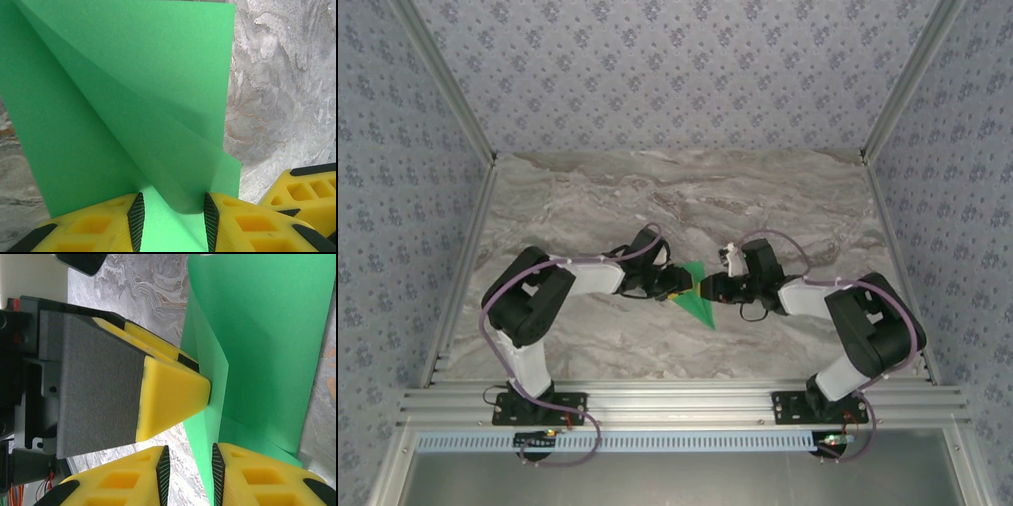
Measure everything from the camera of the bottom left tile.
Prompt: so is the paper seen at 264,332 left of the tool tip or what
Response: Nope

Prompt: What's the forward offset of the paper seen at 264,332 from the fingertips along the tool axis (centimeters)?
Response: About 4.4 centimeters

